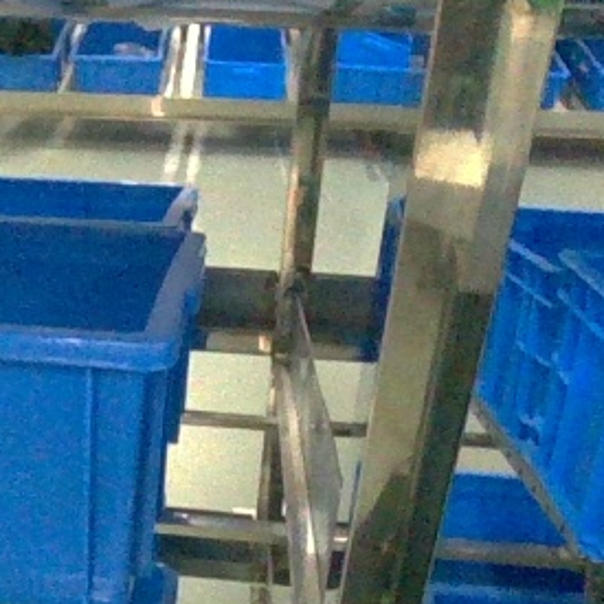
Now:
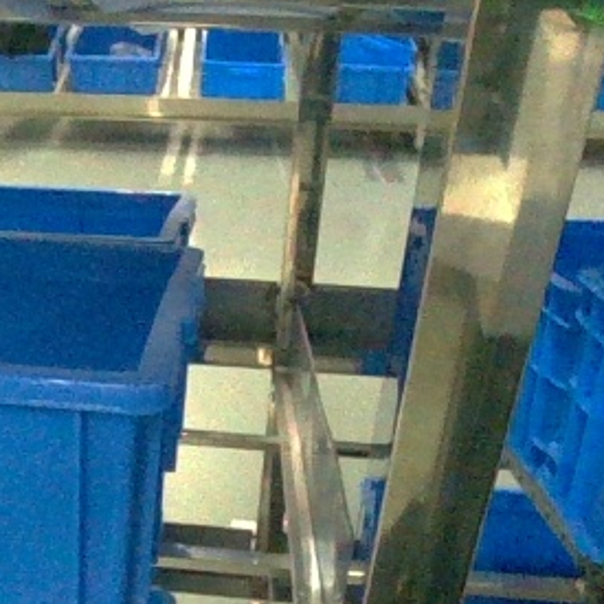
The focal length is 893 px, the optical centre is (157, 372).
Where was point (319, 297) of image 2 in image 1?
[317, 286]
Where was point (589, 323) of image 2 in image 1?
[569, 300]
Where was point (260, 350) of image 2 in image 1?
[260, 337]
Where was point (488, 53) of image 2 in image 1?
[455, 37]
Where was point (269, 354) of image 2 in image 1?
[269, 341]
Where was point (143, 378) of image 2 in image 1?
[150, 338]
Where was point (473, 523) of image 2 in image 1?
[446, 461]
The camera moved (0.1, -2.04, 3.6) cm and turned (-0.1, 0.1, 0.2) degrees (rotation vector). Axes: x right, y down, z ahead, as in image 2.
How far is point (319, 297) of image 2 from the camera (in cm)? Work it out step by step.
Match in image 1: (317, 286)
Lens distortion: small
Corrected for the turn = (317, 286) rotated by (0.1, -0.1, -0.2) degrees = (315, 284)
Parallax in y = 284 - 297 = -13 px
Pixels from centre = 284 - 372 = -88 px
Depth = (focal length * move down - pixels from centre * move ahead) / parallax = (893 * (-2.04) - (-88) * 3.6) / (-13) = (-1821.72 - (-316.8)) / (-13) = -1504.92 / (-13) = 115.8 cm
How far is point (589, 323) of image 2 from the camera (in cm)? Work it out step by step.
Match in image 1: (569, 300)
Lens distortion: small
Corrected for the turn = (569, 300) rotated by (0.1, -0.1, -0.2) degrees = (567, 297)
Parallax in y = 297 - 323 = -26 px
Pixels from centre = 297 - 372 = -75 px
Depth = (focal length * move down - pixels from centre * move ahead) / parallax = (893 * (-2.04) - (-75) * 3.6) / (-26) = (-1821.72 - (-270)) / (-26) = -1551.72 / (-26) = 59.7 cm
